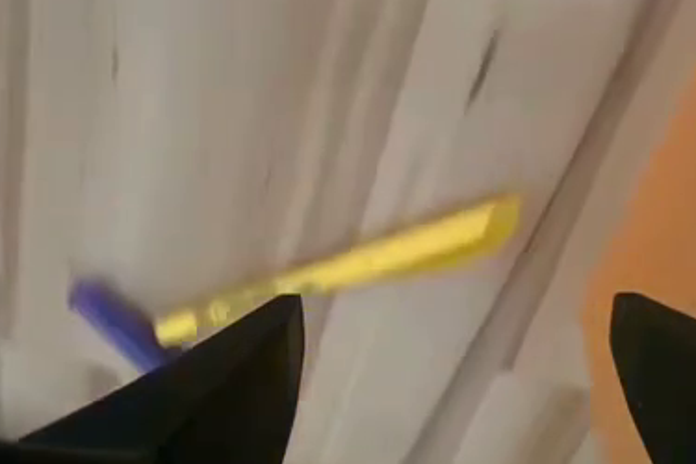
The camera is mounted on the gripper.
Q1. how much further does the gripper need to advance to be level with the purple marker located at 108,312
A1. 9.4 cm

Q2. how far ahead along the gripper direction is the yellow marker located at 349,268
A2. 9.1 cm

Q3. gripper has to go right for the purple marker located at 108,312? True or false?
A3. false

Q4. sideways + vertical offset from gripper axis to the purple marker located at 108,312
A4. left by 11.9 cm and down by 4.9 cm

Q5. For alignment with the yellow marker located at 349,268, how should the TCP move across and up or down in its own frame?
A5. left by 3.1 cm and down by 3.0 cm

